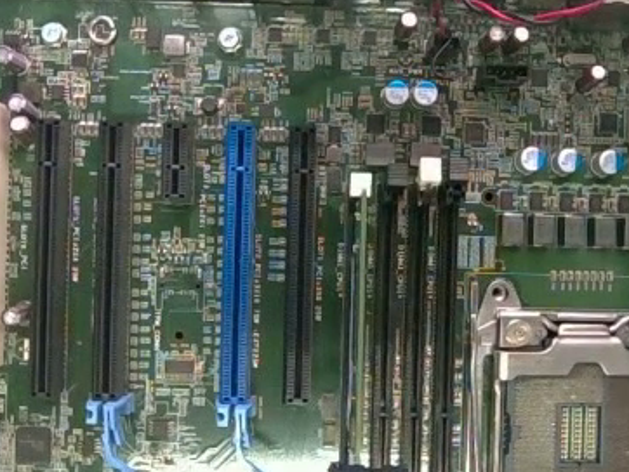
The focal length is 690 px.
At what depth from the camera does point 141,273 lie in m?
0.231

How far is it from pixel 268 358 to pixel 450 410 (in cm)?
6.3

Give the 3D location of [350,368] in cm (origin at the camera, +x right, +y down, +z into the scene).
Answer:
(1.2, 4.5, 22.9)

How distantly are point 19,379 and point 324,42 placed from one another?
152 mm

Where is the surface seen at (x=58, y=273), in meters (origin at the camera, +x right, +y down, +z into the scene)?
(-0.084, 0.012, 0.227)

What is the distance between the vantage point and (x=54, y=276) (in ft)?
0.745

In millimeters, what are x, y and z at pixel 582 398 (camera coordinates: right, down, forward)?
(91, 55, 227)

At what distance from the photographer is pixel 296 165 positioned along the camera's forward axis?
0.729 ft

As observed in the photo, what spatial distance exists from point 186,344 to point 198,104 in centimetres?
8.0

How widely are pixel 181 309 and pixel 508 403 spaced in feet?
0.373

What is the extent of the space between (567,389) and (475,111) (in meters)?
0.099

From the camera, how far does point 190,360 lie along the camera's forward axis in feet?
0.756

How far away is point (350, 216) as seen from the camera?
0.229 meters

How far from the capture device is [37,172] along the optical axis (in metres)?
0.221

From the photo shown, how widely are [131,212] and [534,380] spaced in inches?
5.75

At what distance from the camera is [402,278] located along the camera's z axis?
9.03 inches

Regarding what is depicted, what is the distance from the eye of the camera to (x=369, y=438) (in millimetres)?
229

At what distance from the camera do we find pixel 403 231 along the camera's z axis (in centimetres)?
22.9
